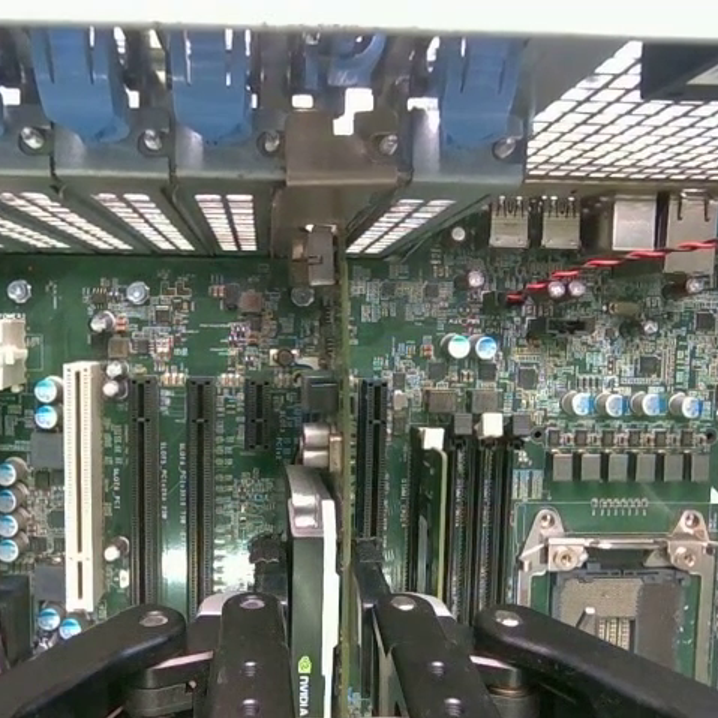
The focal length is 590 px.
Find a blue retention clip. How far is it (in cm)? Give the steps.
Location: (204, 75)
Edge pixels: (171, 86), (248, 86)
Apparent span = 248 − 171 = 77 px
Physical span ≈ 1.1 cm
Depth = focal length × physical span / apparent span = 590 × 1.1 / 77 = 8.4 cm
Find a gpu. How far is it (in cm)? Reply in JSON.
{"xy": [314, 525], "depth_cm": 13.8}
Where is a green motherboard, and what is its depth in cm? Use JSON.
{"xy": [228, 323], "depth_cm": 21.2}
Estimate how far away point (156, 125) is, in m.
0.099
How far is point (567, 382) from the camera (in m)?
0.217
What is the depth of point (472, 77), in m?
0.088
